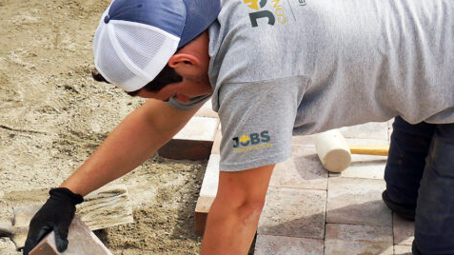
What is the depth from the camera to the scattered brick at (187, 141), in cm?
419.1
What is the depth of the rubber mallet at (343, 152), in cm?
375.1
